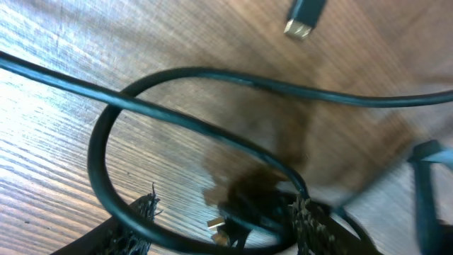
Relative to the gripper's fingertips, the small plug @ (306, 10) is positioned 4 cm to the right, 7 cm up and 6 cm forward.
